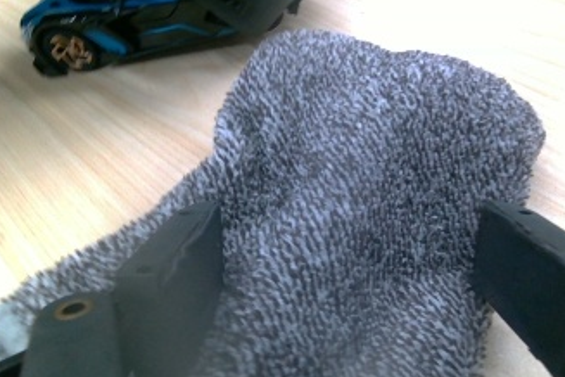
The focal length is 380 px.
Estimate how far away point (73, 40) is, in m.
0.169
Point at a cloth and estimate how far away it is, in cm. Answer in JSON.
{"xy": [365, 166], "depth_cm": 9.6}
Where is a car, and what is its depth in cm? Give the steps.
Pixel: (123, 26)
Edge pixels: (23, 35), (256, 35)
Size in pixels = 256 − 23 = 233 px
Physical size ≈ 10.4 cm
Depth = focal length × physical size ÷ size in pixels = 380 × 10.4 ÷ 233 = 17.0 cm
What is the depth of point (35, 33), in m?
0.165
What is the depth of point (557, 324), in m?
0.067
